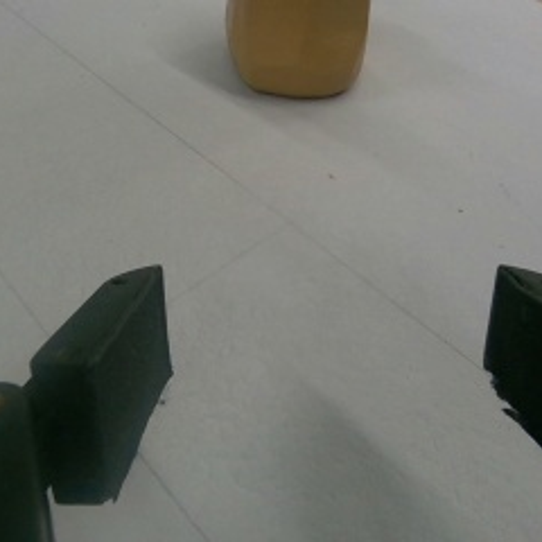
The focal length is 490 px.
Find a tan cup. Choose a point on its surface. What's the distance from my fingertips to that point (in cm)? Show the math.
Where the fingertips would meet: pixel (322, 299), depth ≈ 11.2 cm
Tan cup: pixel (296, 39), depth ≈ 22.4 cm
Ahead = object depth - fingertip depth = 22.4 - 11.2 = 11.2 cm
Right of the fingertips ≈ -0.3 cm
Down from the fingertips ≈ -11.2 cm
Total distance = sqrt(ahead^2 + right^2 + down^2) = sqrt(11.2^2 + (-0.3)^2 + (-11.2)^2) = 15.8 cm
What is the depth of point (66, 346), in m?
0.070
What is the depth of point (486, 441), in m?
0.141
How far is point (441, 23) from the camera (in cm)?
32.1
